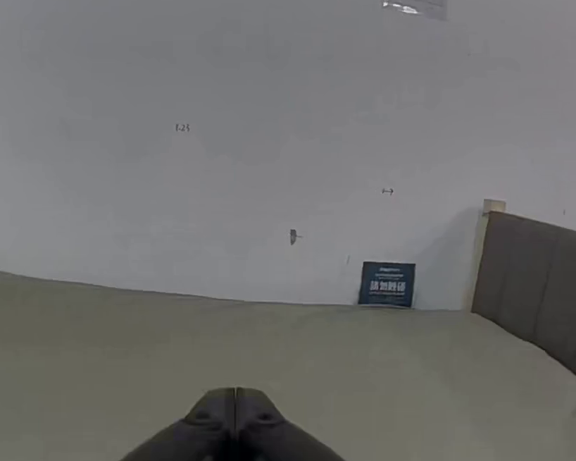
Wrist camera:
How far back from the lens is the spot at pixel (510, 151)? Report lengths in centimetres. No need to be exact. About 120cm
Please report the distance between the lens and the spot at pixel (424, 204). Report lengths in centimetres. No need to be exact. About 119cm
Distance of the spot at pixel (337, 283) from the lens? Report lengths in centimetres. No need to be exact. About 120cm
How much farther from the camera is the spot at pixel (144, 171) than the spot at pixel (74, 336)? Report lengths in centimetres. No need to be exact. About 34cm
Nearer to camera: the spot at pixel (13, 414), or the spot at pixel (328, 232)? The spot at pixel (13, 414)
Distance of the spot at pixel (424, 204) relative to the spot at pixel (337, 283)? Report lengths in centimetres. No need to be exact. About 36cm
